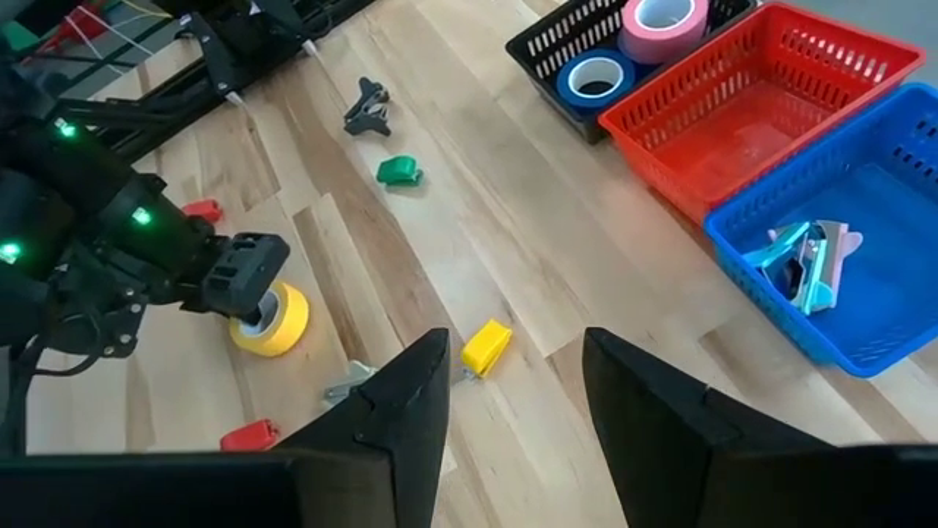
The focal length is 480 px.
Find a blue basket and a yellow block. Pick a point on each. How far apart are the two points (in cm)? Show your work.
Blue basket: at (861, 178), depth ~ 31.7 cm
Yellow block: at (487, 345), depth ~ 33.0 cm
Gap in the image plane ~ 27.7 cm
Depth gap = 33.0 - 31.7 = 1.3 cm
Straight-line distance = sqrt(gap in the image plane**2 + depth gap**2) = sqrt(27.7**2 + 1.3**2) = 27.7 cm
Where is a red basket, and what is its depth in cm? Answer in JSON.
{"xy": [705, 129], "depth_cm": 36.6}
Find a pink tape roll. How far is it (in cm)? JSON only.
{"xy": [663, 22], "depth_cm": 37.6}
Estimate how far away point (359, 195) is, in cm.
44.8
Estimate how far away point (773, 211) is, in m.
0.310
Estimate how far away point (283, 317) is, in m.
0.384
